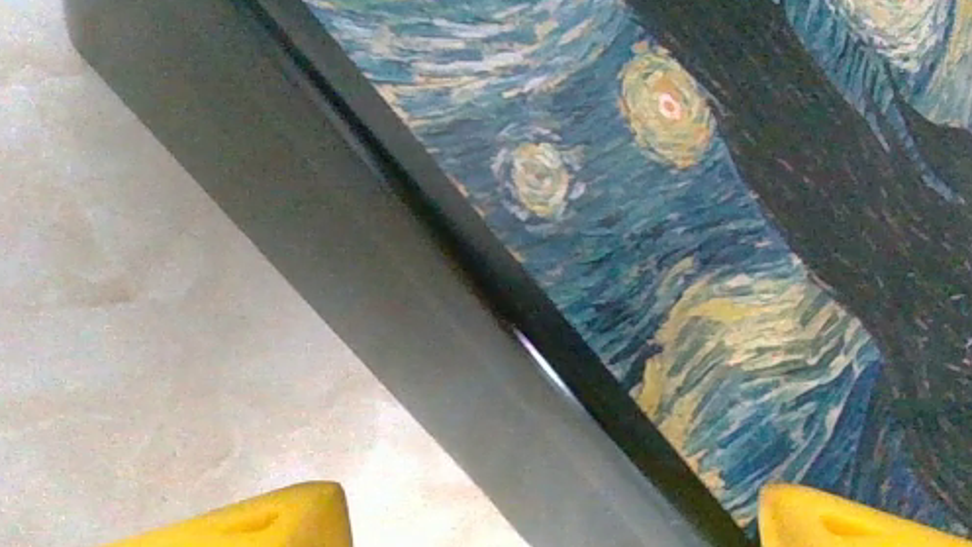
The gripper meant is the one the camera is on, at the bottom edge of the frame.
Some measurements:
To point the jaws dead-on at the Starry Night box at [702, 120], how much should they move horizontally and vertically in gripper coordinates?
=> 0.021 m to the right, then 0.041 m up.
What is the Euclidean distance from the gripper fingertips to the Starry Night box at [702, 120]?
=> About 0.056 m.
